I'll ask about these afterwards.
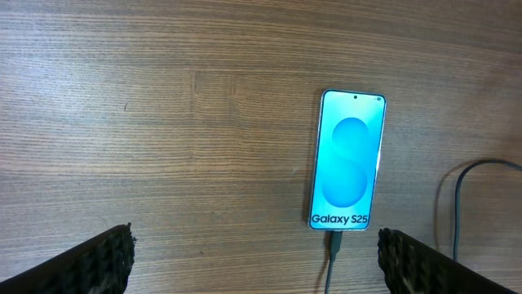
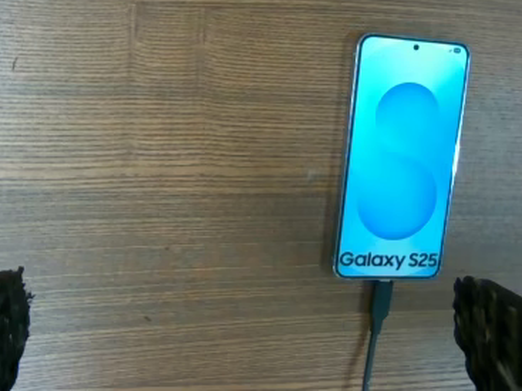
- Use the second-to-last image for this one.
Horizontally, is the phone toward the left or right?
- right
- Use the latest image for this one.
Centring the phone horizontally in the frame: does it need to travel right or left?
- left
